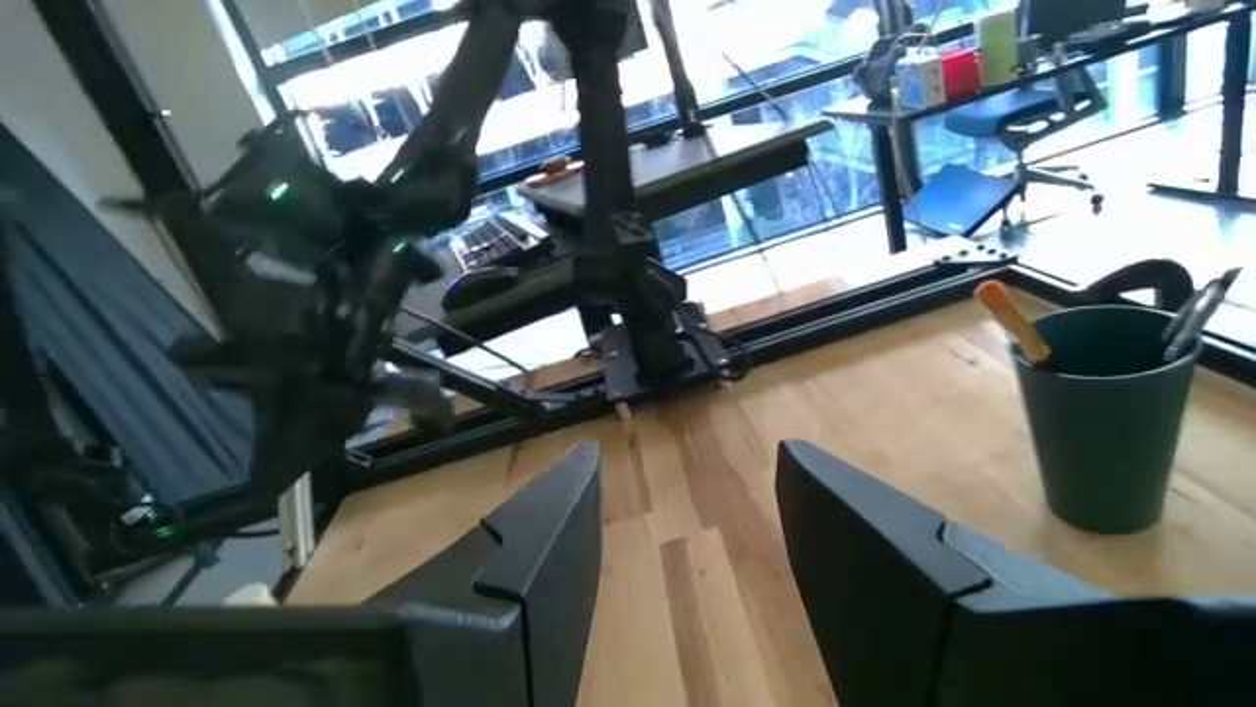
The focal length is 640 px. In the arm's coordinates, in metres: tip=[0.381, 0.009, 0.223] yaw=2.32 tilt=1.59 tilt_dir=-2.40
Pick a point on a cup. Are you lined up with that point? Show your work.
Cup: pixel (1105, 403)
Where the gripper would land if it went straight down: below the image
Gap right in the image: about 0.181 m
Gap up in the image: about 0.183 m
Image right, in the arm's axes = (cos(yaw), sin(yaw)) = (cos(2.32), sin(2.32)) = (-0.681, 0.732)
Image up, in the arm's axes = (-sin(yaw), cos(yaw)) = (-0.732, -0.681)
Move = gap right * image right + gap up * image up = 0.181 * (-0.681, 0.732) + 0.183 * (-0.732, -0.681) = (-0.257, 0.008) m
Goal = tip + move = (0.381, 0.009) + (-0.257, 0.008) = (0.124, 0.017) m
Distance to move = sqrt((-0.257)^2 + 0.008^2) = 0.257 m
Lined up (within 0.02 m)? 0.257 >= 0.02, so no
